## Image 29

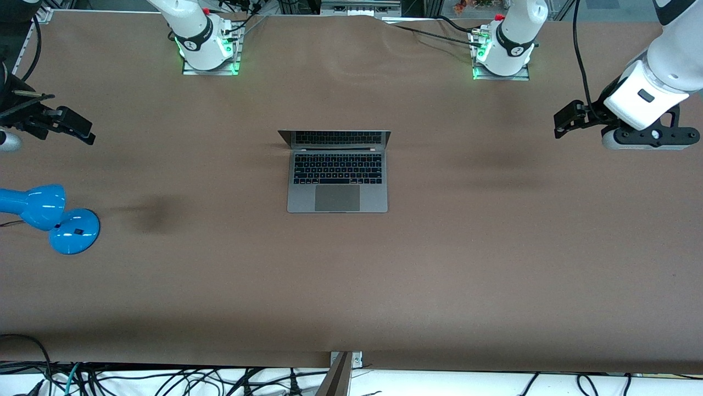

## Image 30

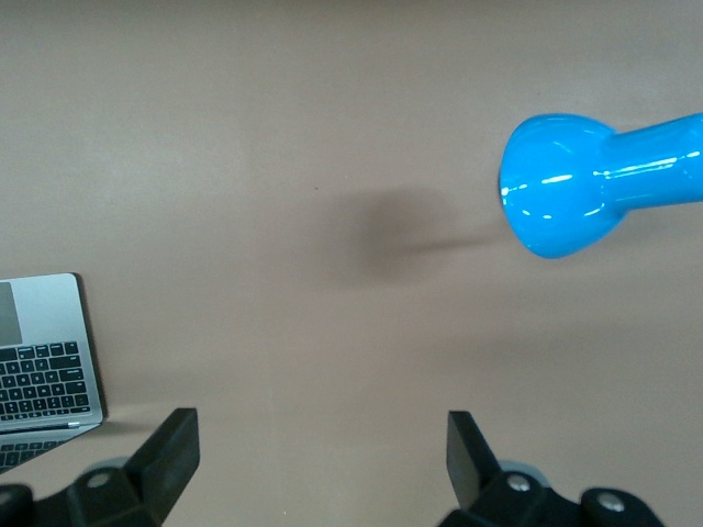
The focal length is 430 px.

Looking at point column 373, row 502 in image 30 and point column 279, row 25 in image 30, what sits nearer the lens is point column 279, row 25 in image 30.
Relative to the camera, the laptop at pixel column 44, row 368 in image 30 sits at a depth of five hundred sixty-five millimetres.
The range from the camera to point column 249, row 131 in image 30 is five hundred forty-three millimetres.
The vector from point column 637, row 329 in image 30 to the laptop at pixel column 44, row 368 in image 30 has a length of eight hundred fifteen millimetres.
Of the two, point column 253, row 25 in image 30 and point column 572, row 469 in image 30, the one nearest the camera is point column 253, row 25 in image 30.
